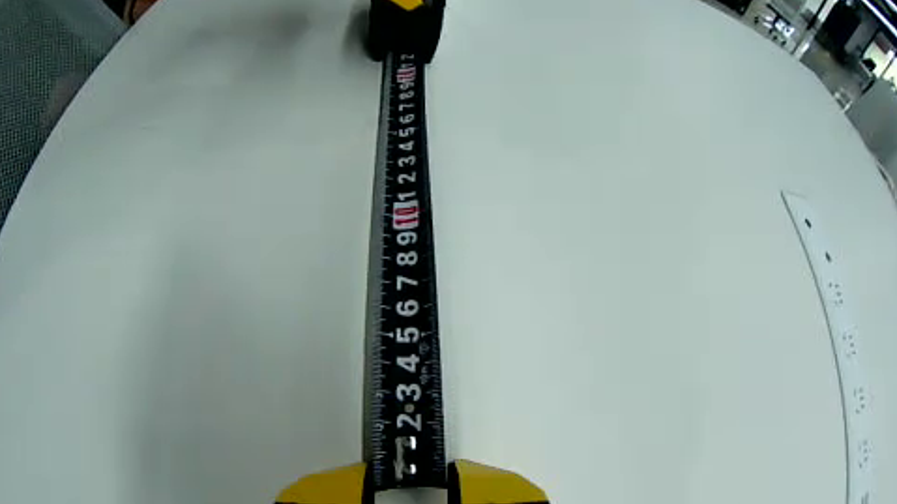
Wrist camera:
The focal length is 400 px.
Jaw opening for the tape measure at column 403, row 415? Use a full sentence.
The tape measure at column 403, row 415 has a width of 2.3 cm.
